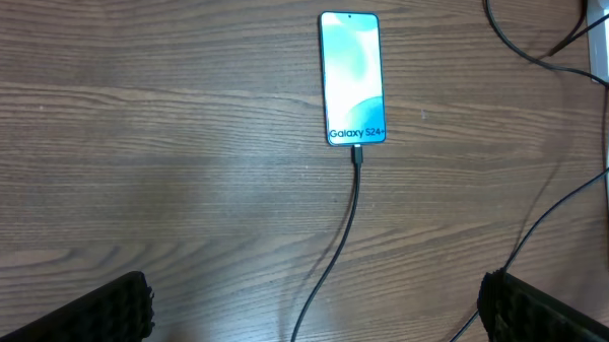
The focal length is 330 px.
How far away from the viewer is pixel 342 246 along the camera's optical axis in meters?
0.394

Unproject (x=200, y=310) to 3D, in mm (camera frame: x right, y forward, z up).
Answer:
(-114, 360, -152)

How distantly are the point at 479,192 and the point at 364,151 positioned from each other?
0.595 ft

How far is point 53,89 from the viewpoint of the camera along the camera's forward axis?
32.4cm

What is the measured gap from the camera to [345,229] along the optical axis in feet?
1.302

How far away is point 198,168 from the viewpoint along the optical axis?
1.177ft

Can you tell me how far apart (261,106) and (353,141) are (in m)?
0.116

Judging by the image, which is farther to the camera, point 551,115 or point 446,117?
point 551,115

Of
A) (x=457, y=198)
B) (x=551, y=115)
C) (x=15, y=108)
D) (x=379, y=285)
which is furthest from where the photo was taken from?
(x=551, y=115)

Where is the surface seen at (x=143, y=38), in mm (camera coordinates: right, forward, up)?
(-167, 344, 138)

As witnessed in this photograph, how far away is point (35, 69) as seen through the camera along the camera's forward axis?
321mm

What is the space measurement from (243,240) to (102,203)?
148mm

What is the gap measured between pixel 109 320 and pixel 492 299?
0.323ft

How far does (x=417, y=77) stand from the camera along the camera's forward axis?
1.398 feet

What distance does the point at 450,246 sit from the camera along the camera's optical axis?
43.9cm

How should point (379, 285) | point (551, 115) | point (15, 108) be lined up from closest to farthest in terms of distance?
point (15, 108) < point (379, 285) < point (551, 115)

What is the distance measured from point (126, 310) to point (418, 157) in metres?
0.398

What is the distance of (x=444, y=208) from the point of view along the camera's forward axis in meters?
0.437

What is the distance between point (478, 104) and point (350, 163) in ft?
0.680

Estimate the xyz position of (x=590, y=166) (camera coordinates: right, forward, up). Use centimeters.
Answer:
(44.5, 50.3, 0.6)

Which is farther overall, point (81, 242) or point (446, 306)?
point (446, 306)

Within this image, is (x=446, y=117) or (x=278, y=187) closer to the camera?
(x=278, y=187)

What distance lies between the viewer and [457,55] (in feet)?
1.448
